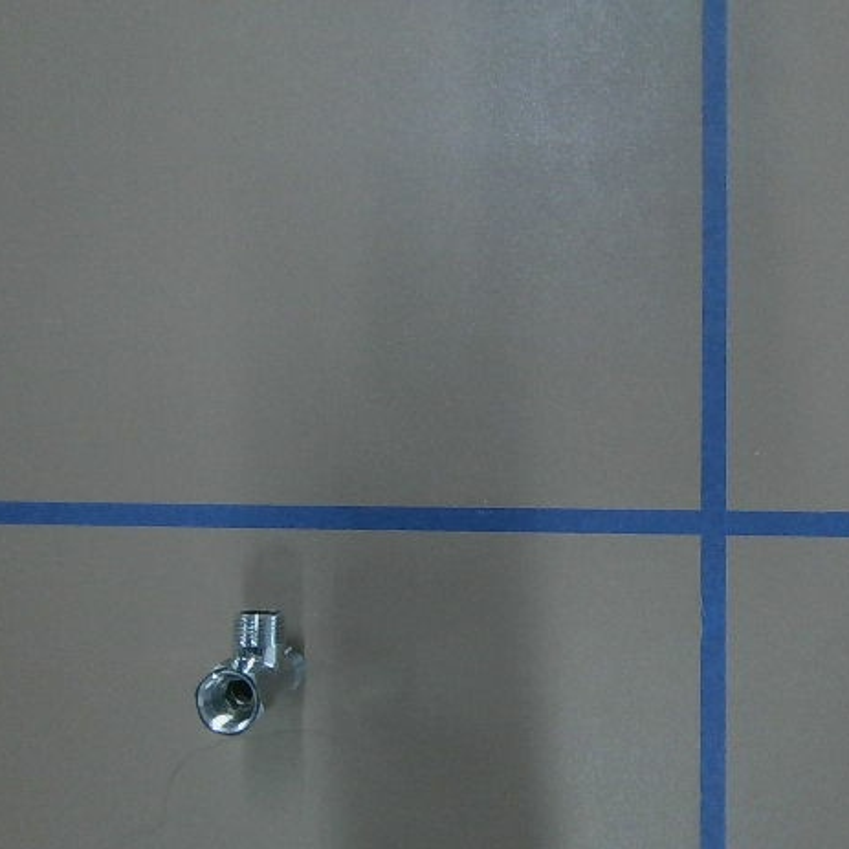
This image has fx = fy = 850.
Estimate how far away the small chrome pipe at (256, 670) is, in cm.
31.6
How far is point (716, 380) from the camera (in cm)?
35.2
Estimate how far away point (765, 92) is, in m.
0.36
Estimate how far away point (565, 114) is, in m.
0.36
